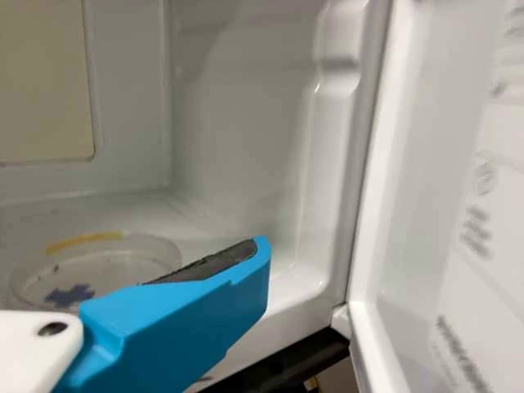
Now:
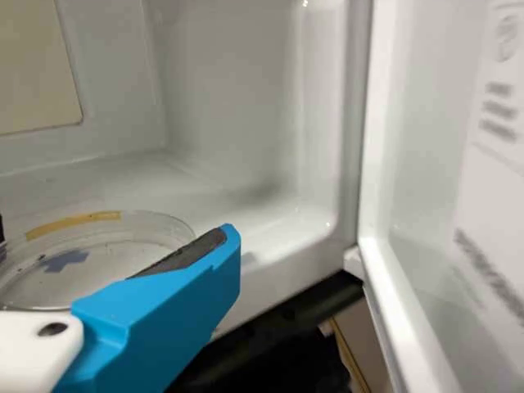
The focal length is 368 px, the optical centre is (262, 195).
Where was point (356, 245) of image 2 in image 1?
[345, 304]
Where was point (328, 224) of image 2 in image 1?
[321, 283]
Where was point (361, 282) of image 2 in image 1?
[346, 340]
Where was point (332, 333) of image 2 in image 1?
[314, 388]
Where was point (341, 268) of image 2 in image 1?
[328, 326]
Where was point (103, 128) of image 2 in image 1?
[111, 165]
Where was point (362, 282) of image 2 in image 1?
[347, 340]
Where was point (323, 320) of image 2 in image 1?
[309, 376]
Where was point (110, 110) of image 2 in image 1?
[121, 150]
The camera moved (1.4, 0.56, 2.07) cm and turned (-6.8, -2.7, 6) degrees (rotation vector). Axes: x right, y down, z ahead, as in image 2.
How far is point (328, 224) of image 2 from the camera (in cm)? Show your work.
Match in image 1: (321, 283)
Lens distortion: small
Corrected for the turn = (321, 283) rotated by (6.8, 2.7, -6) degrees = (344, 231)
Shift in x = 344 − 328 = 16 px
Pixels from centre = 344 − 262 = 82 px
Depth = (focal length × move right − pixels from centre × move ahead) / shift = (368 × 1.4 − 82 × 2.07) / 16 = (515.2 − 169.74) / 16 = 345.46 / 16 = 21.6 cm
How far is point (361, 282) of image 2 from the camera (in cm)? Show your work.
Match in image 1: (346, 340)
Lens distortion: small
Corrected for the turn = (346, 340) rotated by (6.8, 2.7, -6) degrees = (373, 283)
Shift in x = 373 − 361 = 12 px
Pixels from centre = 373 − 262 = 111 px
Depth = (focal length × move right − pixels from centre × move ahead) / shift = (368 × 1.4 − 111 × 2.07) / 12 = (515.2 − 229.77) / 12 = 285.43 / 12 = 23.8 cm
